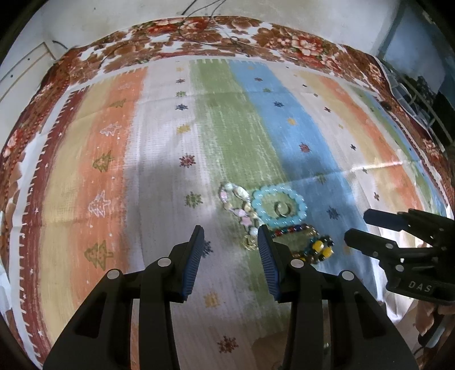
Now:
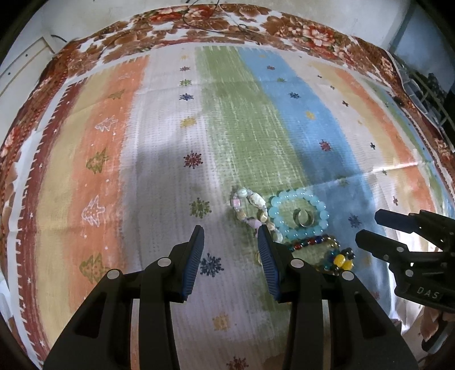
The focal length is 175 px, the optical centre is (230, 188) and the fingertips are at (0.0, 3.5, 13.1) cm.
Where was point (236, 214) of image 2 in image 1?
[223, 205]
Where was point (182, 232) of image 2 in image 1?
[177, 221]
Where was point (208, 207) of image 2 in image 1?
[200, 199]
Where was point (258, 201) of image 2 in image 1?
[242, 193]
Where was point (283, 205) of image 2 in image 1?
[264, 198]
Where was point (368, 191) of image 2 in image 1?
[347, 187]
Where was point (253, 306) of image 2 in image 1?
[240, 286]
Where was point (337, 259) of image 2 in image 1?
[315, 245]
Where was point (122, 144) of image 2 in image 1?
[126, 147]
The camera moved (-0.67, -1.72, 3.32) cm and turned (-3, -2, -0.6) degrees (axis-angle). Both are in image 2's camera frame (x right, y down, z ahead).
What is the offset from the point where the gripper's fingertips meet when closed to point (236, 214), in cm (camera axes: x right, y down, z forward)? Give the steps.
Match in image 1: (223, 205)
Lens distortion: small
Without the rotation = (223, 205) rotated by (3, 2, 0.6) degrees = (229, 196)
Shift in y = 196 - 214 = -18 px
Pixels from centre = 196 - 188 = 8 px
Depth = (focal length * move down - pixels from centre * move ahead) / shift = (175 * (-1.72) - 8 * 3.32) / (-18) = (-301 - 26.56) / (-18) = -327.56 / (-18) = 18.2 cm
Right of the camera = (x - centre x) * depth / focal length = (236 - 230) * 18.2 / 175 = 0.6 cm
Down from the camera = (y - centre y) * depth / focal length = (214 - 188) * 18.2 / 175 = 2.7 cm
From the fingertips = (right, down, depth) - fingertips = (0.6, 2.7, 18.2) - (0.0, 3.5, 13.1) = (0.6, -0.8, 5.1) cm
Is that point where the fingertips would close? no
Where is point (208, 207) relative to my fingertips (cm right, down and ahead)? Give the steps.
Match in image 1: (200, 199)
Lens distortion: small
Without the rotation = (200, 199) rotated by (3, 2, 0.6) degrees = (206, 190)
Shift in y = 190 - 207 = -17 px
Pixels from centre = 190 - 188 = 2 px
Depth = (focal length * move down - pixels from centre * move ahead) / shift = (175 * (-1.72) - 2 * 3.32) / (-17) = (-301 - 6.64) / (-17) = -307.64 / (-17) = 18.1 cm
Right of the camera = (x - centre x) * depth / focal length = (208 - 230) * 18.1 / 175 = -2.3 cm
Down from the camera = (y - centre y) * depth / focal length = (207 - 188) * 18.1 / 175 = 2.0 cm
From the fingertips = (right, down, depth) - fingertips = (-2.3, 2.0, 18.1) - (0.0, 3.5, 13.1) = (-2.3, -1.5, 5.0) cm
Is that point where the fingertips would close? no
